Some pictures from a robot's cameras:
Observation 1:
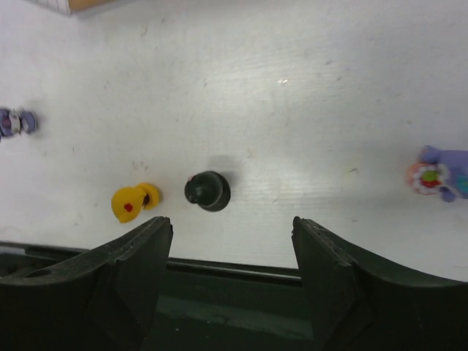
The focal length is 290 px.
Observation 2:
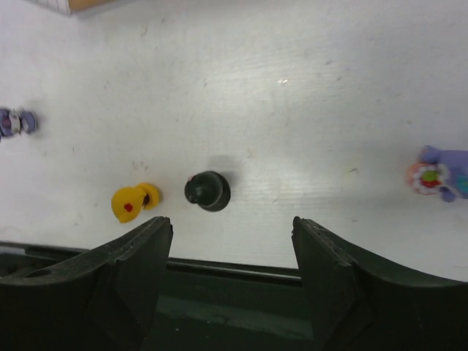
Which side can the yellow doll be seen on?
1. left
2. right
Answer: 1
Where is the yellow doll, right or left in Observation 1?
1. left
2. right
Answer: 1
